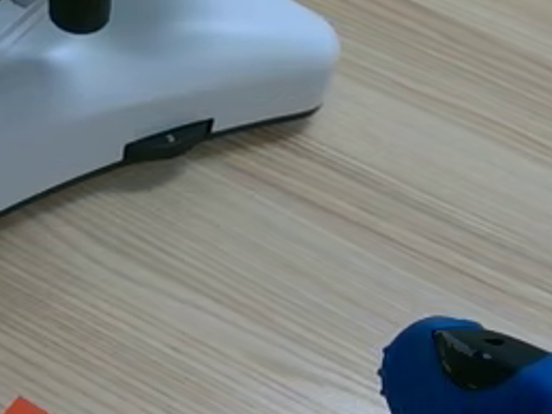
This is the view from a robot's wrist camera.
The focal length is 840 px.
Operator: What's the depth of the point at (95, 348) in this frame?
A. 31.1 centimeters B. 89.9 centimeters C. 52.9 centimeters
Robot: A
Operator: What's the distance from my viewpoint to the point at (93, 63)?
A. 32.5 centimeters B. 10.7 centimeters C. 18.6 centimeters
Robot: A
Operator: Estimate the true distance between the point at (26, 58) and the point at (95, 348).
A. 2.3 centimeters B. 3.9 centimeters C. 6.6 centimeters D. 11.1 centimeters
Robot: D
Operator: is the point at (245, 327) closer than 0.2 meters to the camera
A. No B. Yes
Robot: A
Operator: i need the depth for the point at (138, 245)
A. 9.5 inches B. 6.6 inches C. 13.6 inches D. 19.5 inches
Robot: C
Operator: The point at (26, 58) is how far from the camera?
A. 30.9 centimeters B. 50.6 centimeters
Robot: A
